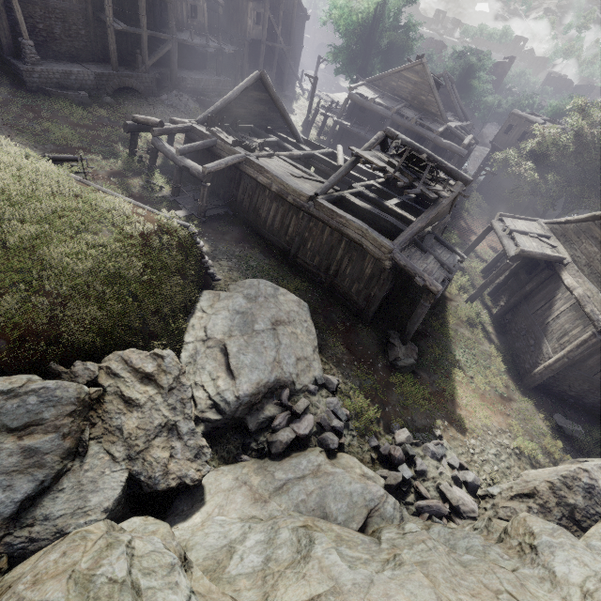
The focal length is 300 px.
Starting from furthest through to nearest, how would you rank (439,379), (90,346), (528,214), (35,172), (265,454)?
(528,214), (439,379), (35,172), (265,454), (90,346)

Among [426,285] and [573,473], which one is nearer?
[573,473]

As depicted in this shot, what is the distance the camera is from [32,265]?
24.0 feet

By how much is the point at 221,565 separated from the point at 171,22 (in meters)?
31.6

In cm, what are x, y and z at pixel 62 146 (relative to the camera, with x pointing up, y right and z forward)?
(847, -1313, 1658)

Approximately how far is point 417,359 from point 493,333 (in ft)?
22.2

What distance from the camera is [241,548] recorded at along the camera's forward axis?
585 cm

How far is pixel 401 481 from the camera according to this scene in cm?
920

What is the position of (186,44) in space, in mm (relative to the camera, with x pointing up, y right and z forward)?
(22207, -9902, 26078)

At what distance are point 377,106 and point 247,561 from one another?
101 ft

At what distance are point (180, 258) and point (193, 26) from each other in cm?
2749

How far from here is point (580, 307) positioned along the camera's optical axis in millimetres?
13516

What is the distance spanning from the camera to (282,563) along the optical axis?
5.50m

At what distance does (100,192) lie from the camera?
32.6 ft

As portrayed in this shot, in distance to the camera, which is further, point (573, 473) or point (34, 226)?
point (573, 473)

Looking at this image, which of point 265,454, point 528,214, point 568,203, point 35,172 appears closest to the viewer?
point 265,454

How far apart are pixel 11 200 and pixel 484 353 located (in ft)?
64.6

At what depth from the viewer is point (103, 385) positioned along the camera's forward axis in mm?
7023

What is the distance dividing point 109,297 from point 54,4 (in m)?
23.6

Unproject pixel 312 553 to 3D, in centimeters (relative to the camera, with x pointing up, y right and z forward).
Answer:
(-456, 21, 541)

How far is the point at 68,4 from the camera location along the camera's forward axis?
19219mm

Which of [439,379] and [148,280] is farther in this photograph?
[439,379]

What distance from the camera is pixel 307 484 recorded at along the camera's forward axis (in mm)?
7750
